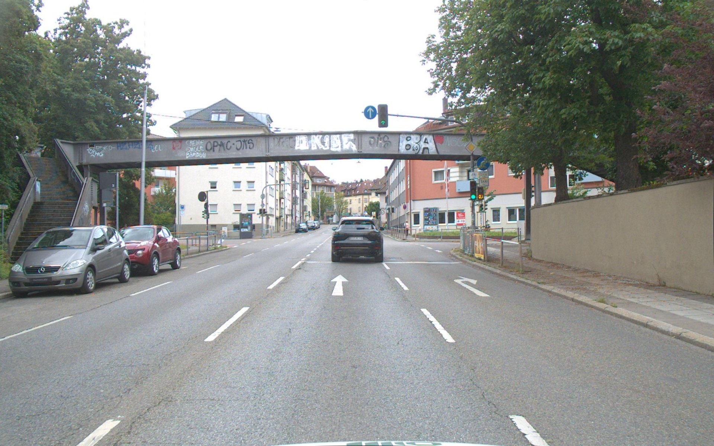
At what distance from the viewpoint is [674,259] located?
40.7ft

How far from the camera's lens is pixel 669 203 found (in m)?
12.5

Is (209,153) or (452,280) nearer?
(452,280)

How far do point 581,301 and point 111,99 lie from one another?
3956 cm

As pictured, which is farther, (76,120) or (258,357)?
(76,120)

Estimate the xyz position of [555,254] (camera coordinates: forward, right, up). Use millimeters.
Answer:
(19615, 6285, -1100)

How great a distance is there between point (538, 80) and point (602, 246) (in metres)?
4.51

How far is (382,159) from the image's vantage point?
34905mm

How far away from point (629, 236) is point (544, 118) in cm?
405

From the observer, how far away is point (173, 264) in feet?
70.4

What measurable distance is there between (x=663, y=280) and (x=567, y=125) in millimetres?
5687

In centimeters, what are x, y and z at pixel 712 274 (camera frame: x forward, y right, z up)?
(1111, 647, -97)

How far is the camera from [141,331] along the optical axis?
889cm

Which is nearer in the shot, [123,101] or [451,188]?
[123,101]

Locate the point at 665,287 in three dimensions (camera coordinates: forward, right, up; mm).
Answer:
(12451, 6268, -1341)

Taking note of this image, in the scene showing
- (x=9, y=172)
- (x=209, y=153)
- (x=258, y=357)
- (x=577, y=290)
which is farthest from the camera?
(x=209, y=153)

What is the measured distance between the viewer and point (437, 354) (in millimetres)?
7076

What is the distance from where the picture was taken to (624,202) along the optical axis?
14517 mm

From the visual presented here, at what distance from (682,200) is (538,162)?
1148 cm

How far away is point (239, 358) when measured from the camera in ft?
22.4

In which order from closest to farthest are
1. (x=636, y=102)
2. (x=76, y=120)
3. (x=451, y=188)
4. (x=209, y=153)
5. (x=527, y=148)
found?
(x=636, y=102), (x=527, y=148), (x=209, y=153), (x=76, y=120), (x=451, y=188)

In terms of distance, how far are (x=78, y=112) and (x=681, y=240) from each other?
1477 inches

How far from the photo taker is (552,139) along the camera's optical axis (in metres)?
20.6
